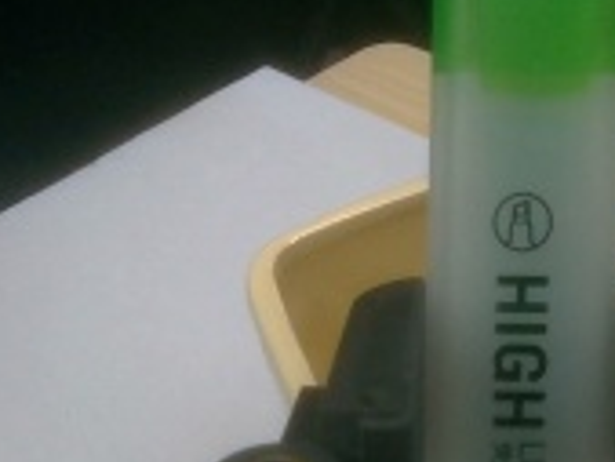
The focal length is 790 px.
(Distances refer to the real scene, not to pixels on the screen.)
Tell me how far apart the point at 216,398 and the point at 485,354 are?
240 mm

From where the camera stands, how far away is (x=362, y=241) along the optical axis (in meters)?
0.205

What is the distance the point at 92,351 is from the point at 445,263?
0.284m

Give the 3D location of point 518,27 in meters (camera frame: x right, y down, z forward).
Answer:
(0.023, -0.022, 0.084)

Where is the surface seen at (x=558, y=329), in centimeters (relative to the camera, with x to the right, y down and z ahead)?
(2.8, 1.1, 8.4)

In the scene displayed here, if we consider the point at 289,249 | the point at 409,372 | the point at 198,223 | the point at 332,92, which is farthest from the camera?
the point at 332,92

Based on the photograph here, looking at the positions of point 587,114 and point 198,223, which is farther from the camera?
point 198,223

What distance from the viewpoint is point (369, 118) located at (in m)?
0.444

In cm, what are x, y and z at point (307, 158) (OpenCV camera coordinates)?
(0.2, -3.8, 42.5)

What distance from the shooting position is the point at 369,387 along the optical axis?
7.7cm

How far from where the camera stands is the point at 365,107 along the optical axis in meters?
0.487

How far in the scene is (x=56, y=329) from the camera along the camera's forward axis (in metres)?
0.363

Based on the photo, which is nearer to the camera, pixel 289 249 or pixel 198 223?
pixel 289 249

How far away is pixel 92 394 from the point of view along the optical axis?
1.085 ft

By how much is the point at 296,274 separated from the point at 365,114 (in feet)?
0.849

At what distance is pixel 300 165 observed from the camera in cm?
42.2

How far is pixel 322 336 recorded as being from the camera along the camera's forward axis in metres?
0.214

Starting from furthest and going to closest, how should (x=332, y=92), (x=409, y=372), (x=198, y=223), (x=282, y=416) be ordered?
(x=332, y=92) > (x=198, y=223) > (x=282, y=416) > (x=409, y=372)

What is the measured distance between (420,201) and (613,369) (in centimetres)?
12.1

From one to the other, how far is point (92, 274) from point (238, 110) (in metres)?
0.137

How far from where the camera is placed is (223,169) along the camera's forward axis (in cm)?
43.1

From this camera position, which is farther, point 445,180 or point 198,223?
point 198,223

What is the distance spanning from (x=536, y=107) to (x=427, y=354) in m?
0.031
